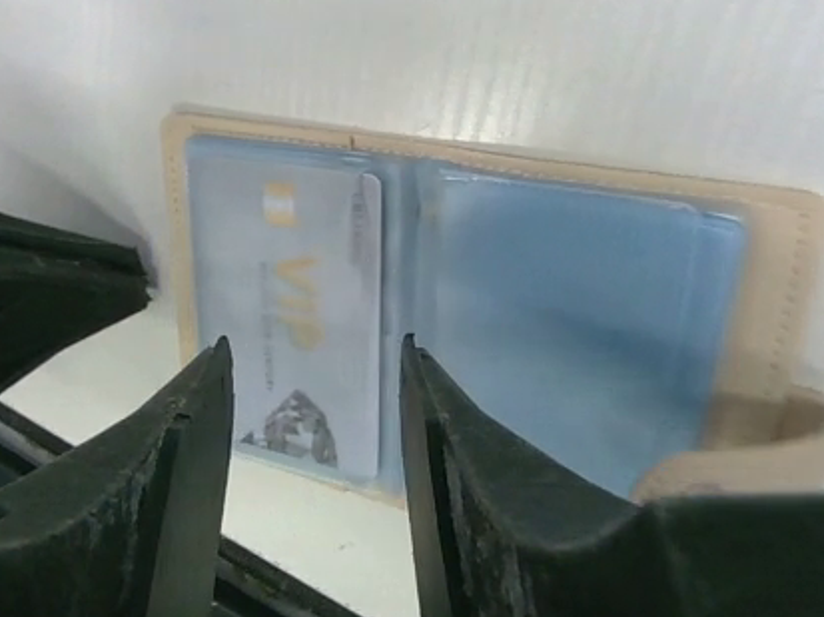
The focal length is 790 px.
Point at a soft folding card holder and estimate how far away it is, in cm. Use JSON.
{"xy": [617, 310], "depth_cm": 16.6}
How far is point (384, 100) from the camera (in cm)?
18.4
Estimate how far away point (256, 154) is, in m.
0.20
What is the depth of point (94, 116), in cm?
23.2
